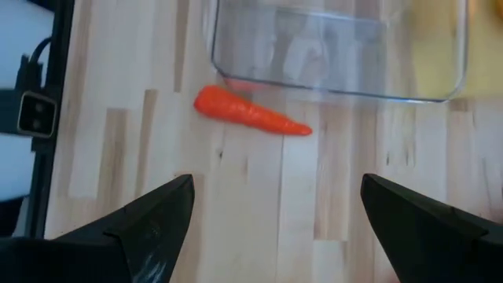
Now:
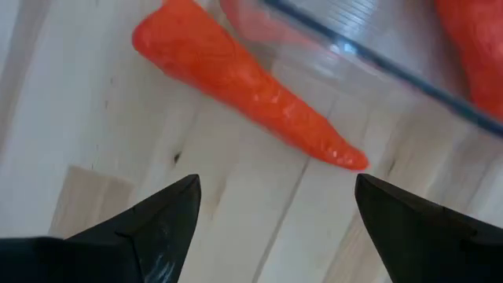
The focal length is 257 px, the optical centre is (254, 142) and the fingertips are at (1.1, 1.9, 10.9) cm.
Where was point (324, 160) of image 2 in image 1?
[290, 134]
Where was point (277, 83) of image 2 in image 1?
[254, 106]
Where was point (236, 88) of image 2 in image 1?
[236, 114]
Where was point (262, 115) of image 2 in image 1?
[252, 123]
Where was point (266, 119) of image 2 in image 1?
[255, 123]
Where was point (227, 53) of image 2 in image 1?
[228, 100]
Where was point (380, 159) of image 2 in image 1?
[318, 126]
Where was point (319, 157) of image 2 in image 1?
[287, 134]
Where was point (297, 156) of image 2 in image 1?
[277, 136]
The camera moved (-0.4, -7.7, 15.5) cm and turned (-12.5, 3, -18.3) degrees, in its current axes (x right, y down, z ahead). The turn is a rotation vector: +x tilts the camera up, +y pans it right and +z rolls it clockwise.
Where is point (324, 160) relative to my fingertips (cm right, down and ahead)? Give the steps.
In image 1: (290, 134)
Lens distortion: small
Corrected for the turn = (290, 134) rotated by (12.5, -3, 18.3) degrees = (287, 88)
Parallax in y = 88 - 160 = -72 px
Pixels from centre = 88 - 142 = -54 px
Depth = (focal length * move down - pixels from centre * move ahead) / parallax = (257 * (-7.7) - (-54) * 15.5) / (-72) = (-1978.9 - (-837)) / (-72) = -1141.9 / (-72) = 15.9 cm
Right of the camera = (x - centre x) * depth / focal length = (324 - 254) * 15.9 / 257 = 4.3 cm
Down from the camera = (y - centre y) * depth / focal length = (160 - 142) * 15.9 / 257 = 1.1 cm
From the fingertips = (right, down, depth) - fingertips = (4.3, 1.1, 15.9) - (1.1, 1.9, 10.9) = (3.2, -0.8, 5.0) cm
Between the fingers? no
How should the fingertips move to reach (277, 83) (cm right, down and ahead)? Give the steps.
In image 1: (254, 106)
Lens distortion: small, but the shift is too small to rely on once the turn is undone
Estimated depth ~ 13.1 cm
Right of the camera = (x - centre x) * depth / focal length = (277 - 254) * 13.1 / 257 = 1.2 cm
Down from the camera = (y - centre y) * depth / focal length = (83 - 142) * 13.1 / 257 = -3.0 cm
From the fingertips = (right, down, depth) - fingertips = (1.2, -3.0, 13.1) - (1.1, 1.9, 10.9) = (0.1, -4.9, 2.2) cm
Between the fingers? no
